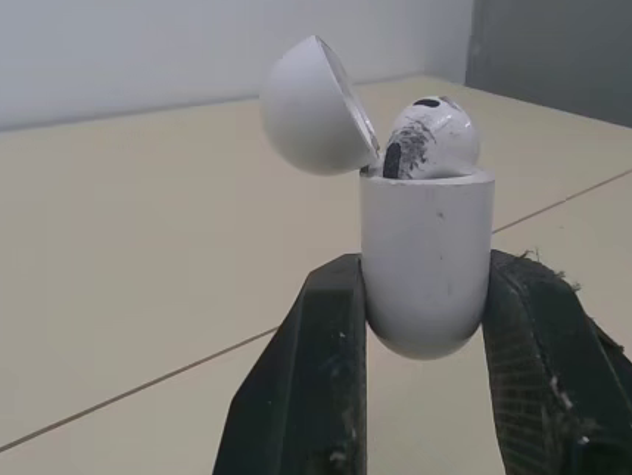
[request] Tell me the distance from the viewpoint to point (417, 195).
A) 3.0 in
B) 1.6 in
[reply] A)
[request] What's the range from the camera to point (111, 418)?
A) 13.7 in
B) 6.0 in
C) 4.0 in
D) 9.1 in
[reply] D)
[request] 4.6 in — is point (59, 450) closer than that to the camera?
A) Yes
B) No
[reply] B)
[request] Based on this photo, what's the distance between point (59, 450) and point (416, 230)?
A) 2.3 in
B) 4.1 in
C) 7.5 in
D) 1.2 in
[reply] C)
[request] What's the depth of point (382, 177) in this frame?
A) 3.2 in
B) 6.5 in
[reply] A)
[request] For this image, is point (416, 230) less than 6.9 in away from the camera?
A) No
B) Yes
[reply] B)
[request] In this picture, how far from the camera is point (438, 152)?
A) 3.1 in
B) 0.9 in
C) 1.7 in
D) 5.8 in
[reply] A)
